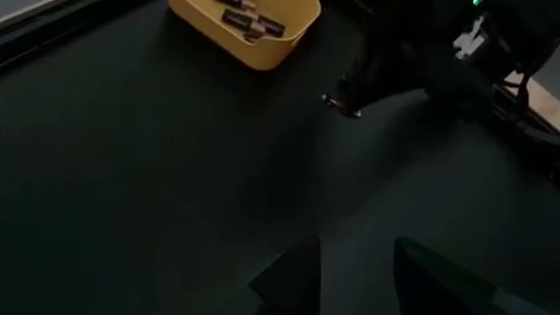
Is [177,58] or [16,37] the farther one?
[177,58]

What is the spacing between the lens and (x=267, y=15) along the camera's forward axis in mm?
480

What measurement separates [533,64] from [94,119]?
488 millimetres

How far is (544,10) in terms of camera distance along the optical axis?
421mm

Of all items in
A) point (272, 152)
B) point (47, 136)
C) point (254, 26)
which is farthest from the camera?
point (254, 26)

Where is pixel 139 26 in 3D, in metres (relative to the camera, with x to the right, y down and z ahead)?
(-0.142, -0.133, 0.429)

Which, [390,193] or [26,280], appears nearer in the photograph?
[26,280]

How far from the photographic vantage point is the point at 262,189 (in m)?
0.373

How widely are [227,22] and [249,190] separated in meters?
0.204

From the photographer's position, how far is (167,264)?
0.313m

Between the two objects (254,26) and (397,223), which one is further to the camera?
(254,26)

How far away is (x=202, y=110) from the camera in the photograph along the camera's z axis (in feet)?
1.306

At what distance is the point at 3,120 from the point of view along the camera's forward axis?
0.335m

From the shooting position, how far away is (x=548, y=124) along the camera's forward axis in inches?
21.51

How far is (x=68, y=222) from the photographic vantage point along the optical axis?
0.309 m

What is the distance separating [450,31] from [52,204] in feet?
1.040

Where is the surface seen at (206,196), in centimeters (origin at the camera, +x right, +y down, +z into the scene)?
(-6.3, 3.5, 35.2)

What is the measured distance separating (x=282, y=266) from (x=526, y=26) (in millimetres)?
479

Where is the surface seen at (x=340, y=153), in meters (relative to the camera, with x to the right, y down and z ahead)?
(0.065, -0.004, 0.421)

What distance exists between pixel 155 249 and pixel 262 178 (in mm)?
115

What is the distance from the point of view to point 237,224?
0.347m

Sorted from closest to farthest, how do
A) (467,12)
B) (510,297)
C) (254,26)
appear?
(510,297) < (467,12) < (254,26)

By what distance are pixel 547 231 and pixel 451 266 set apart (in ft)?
1.612
